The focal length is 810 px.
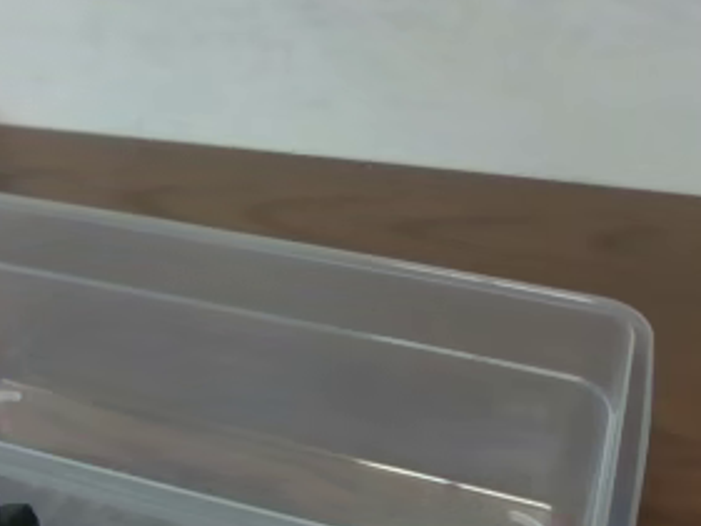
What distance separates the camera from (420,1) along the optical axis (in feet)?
1.852

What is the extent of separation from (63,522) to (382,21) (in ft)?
1.441

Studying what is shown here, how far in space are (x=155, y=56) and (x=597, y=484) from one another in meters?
0.522

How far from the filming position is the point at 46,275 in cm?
35.8

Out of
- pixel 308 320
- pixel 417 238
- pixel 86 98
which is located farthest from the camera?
pixel 86 98

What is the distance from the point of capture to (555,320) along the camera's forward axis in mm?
281

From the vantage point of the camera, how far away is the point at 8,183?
0.615 metres

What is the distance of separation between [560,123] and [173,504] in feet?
1.473

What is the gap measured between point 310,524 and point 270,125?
48.7 centimetres

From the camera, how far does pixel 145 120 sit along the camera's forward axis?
67.8 cm

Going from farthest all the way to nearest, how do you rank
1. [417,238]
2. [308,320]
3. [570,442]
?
[417,238] → [308,320] → [570,442]

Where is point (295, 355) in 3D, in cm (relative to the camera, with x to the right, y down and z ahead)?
(-2.1, 3.8, 33.4)

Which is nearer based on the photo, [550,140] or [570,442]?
[570,442]

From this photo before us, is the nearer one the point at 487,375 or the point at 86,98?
the point at 487,375

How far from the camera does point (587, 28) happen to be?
1.764 feet

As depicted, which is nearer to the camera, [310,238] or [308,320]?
[308,320]

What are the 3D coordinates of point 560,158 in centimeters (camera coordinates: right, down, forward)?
(15.6, -7.7, 58.7)

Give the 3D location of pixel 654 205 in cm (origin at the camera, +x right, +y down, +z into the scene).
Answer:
(22.0, -4.2, 56.4)

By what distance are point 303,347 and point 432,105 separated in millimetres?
316

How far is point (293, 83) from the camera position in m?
0.623

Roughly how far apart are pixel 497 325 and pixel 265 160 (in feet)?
1.268

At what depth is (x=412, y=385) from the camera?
1.050 ft

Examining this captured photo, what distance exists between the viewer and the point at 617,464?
215 mm
